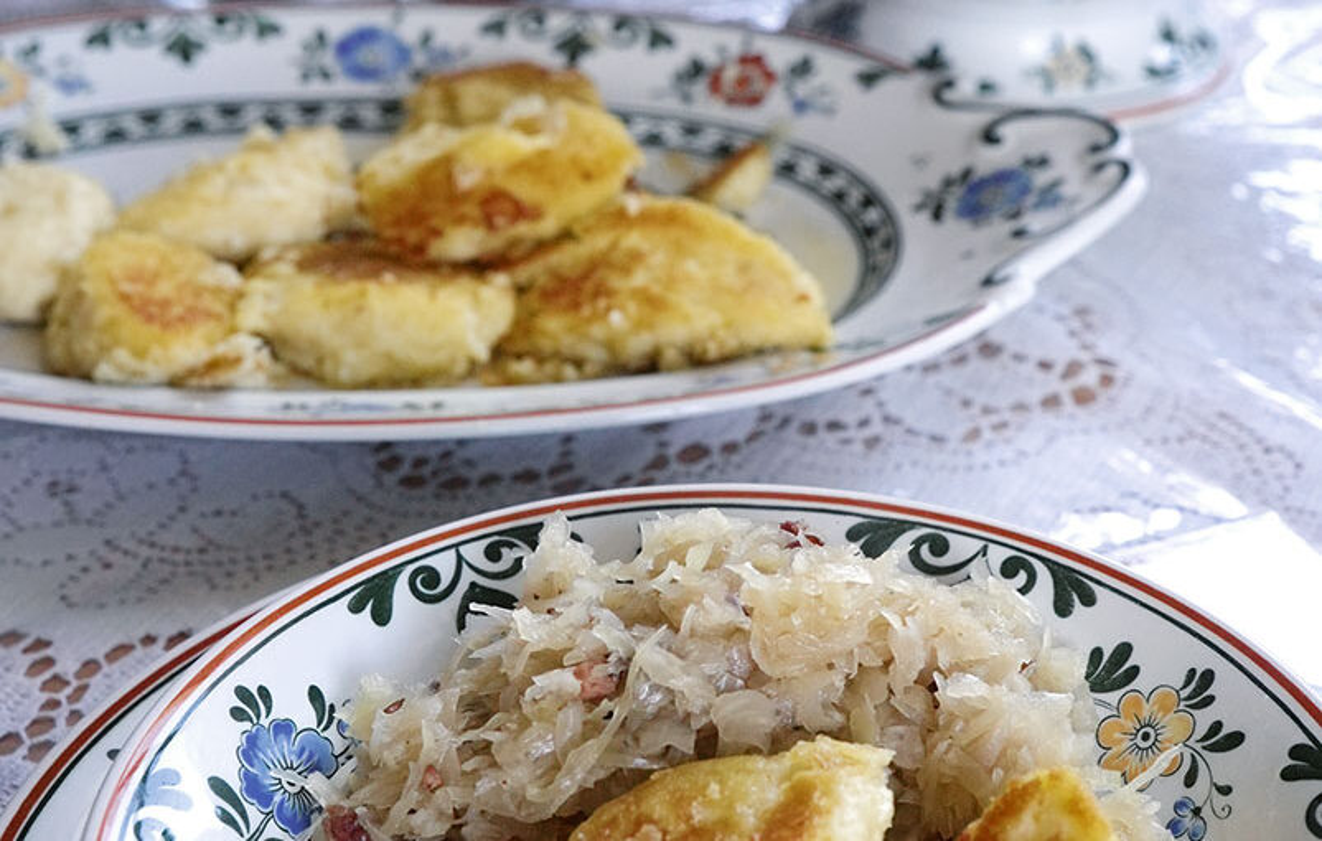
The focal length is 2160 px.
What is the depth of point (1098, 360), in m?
0.564
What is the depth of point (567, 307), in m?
0.542
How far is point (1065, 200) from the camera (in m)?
0.566
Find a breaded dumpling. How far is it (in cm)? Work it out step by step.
Pixel: (656, 294)
Edge pixels: (518, 307), (815, 281)
Size in the image = sqrt((815 - 518)^2 + (307 - 281)^2) = 298 px
True size ≈ 7.5 cm
Distance from the camera = focal length * true size / size in the image = 2160 * 7.5 / 298 = 54.4 cm
